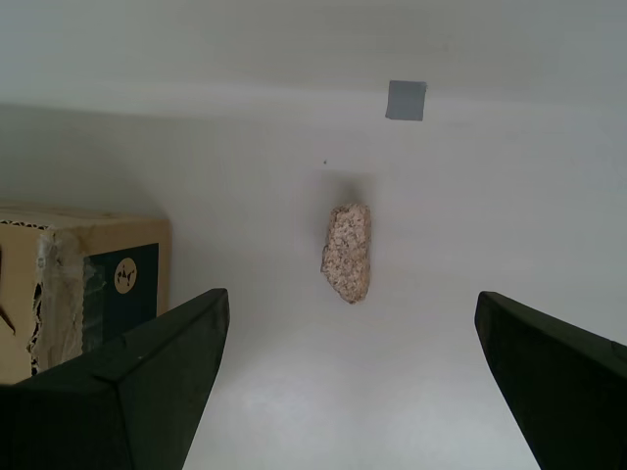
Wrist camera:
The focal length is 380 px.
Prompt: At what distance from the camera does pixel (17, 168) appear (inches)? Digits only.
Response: 11.6

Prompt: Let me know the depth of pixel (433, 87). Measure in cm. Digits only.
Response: 25.6

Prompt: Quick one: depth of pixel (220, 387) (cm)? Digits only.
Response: 29.1

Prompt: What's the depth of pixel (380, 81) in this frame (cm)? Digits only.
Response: 25.9

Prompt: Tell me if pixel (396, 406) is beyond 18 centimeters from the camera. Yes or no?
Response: yes

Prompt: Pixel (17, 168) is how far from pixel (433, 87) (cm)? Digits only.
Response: 31.9

